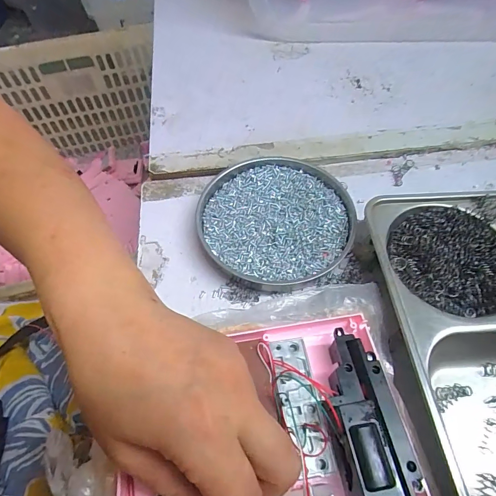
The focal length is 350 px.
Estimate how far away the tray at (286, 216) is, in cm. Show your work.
Endpoints: (195, 224), (356, 224)
Real span ≈ 14.6 cm
Apparent span = 356 − 195 = 161 px
Distance = focal length × real span / apparent span = 350 × 14.6 / 161 = 31.7 cm
